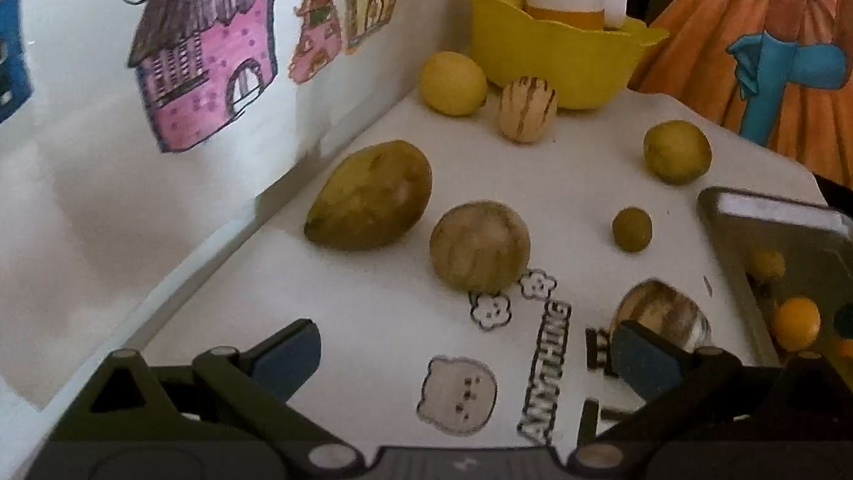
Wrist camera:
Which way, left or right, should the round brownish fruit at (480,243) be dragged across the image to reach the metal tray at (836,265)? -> right
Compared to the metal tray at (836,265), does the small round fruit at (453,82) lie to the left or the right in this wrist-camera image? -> left
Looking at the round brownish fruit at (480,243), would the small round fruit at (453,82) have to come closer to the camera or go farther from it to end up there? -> closer
